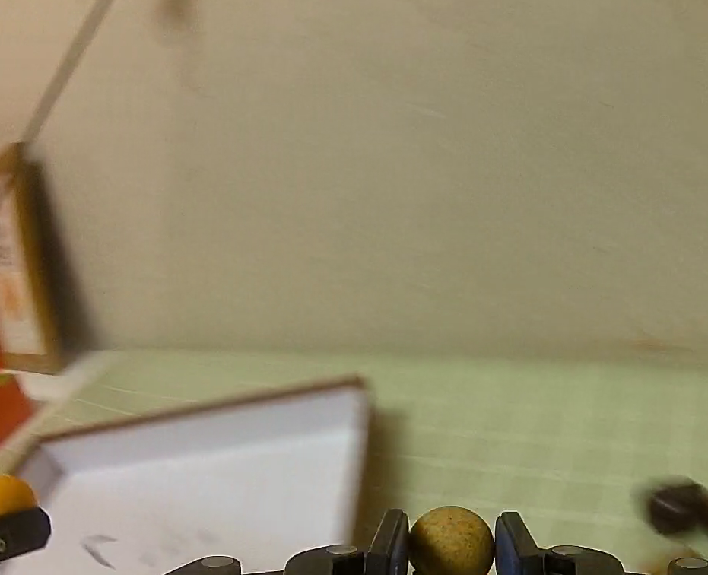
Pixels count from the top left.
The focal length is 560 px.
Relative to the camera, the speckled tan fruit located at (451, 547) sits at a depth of 0.109m.
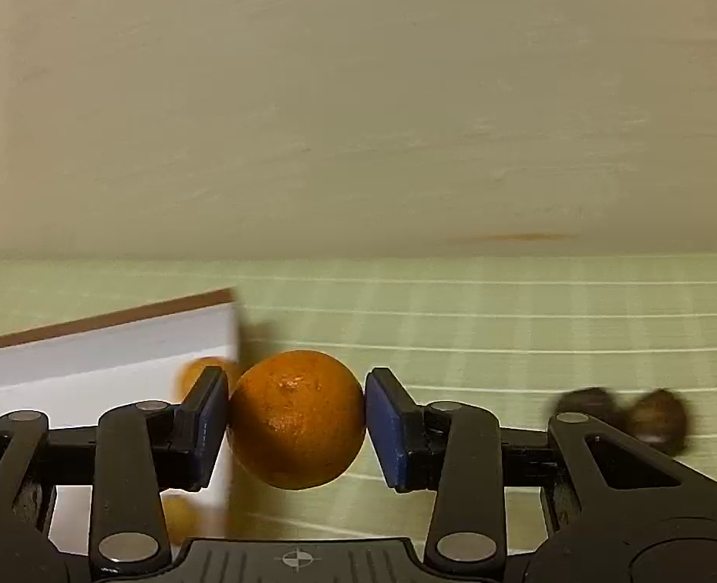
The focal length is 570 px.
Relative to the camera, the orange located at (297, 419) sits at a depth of 0.128m.
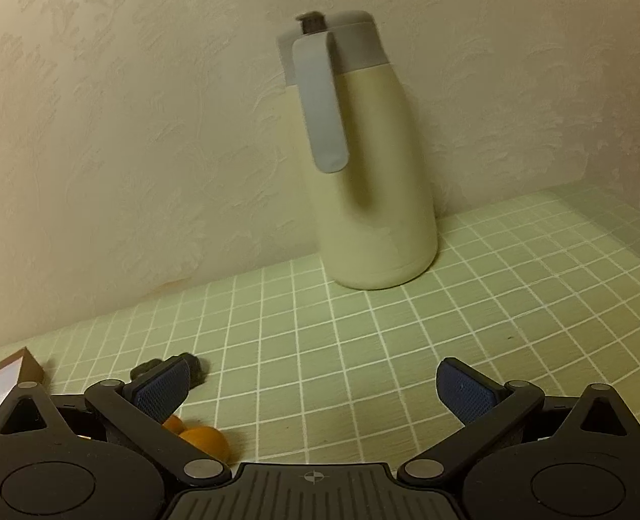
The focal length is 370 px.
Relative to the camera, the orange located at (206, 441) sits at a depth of 0.232m.
